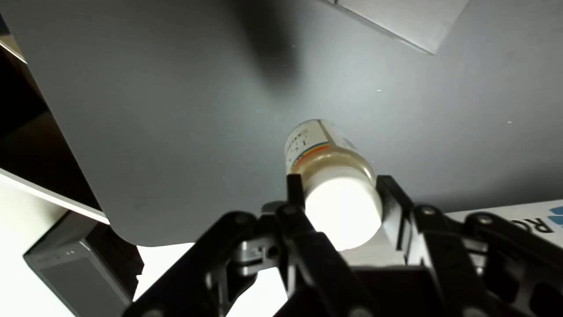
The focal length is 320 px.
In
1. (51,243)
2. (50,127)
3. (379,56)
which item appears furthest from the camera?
(50,127)

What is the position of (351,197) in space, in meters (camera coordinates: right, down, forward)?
(0.033, 0.018, 0.155)

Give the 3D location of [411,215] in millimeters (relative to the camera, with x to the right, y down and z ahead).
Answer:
(50, 21, 124)

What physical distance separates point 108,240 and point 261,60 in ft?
2.75

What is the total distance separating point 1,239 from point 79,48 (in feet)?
2.62

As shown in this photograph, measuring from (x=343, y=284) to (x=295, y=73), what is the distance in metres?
0.32

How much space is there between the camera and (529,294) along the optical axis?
0.332 ft

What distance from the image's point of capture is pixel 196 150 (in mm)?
417

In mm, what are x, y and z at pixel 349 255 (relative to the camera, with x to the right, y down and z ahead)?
(86, 124, 421)

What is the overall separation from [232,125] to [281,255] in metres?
0.30

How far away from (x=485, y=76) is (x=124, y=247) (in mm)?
1030

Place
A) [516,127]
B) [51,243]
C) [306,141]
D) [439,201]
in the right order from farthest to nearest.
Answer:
[51,243], [439,201], [516,127], [306,141]

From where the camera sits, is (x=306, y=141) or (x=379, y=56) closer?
(x=306, y=141)

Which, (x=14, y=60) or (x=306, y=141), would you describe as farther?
(x=14, y=60)

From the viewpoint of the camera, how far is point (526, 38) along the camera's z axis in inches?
13.69

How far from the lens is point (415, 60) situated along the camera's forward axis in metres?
0.36

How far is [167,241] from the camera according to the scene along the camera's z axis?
1.625 ft

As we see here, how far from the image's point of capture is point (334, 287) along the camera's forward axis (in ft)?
0.25

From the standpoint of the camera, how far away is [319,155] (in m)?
0.17

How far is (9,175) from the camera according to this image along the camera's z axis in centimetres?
72.1

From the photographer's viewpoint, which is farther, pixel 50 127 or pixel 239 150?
pixel 50 127

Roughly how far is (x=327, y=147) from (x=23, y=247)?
1.07m

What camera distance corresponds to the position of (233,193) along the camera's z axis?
450mm
